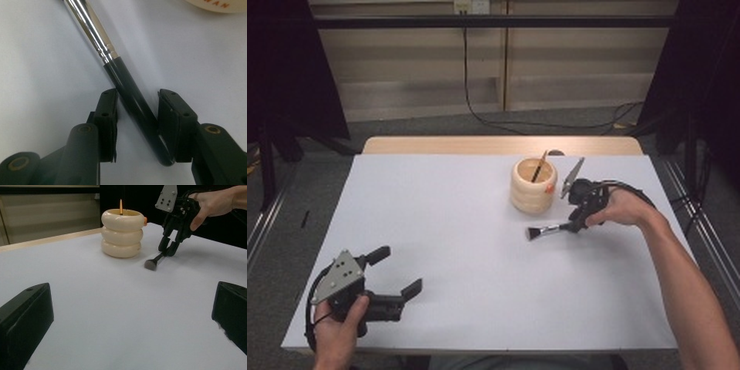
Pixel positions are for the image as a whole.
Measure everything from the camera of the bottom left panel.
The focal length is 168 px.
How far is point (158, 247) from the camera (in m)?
0.444
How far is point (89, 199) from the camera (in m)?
1.725
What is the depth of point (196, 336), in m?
0.220
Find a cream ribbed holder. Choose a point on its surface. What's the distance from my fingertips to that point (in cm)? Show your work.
Where the fingertips would meet: at (130, 289), depth: about 11.4 cm
Cream ribbed holder: at (123, 233), depth: about 37.1 cm
Ahead = object depth - fingertip depth = 37.1 - 11.4 = 25.7 cm
Right of the fingertips: about 0.6 cm
Down from the fingertips: about -10.6 cm
Total distance = sqrt(ahead^2 + right^2 + down^2) = sqrt(25.7^2 + 0.6^2 + (-10.6)^2) = 27.8 cm
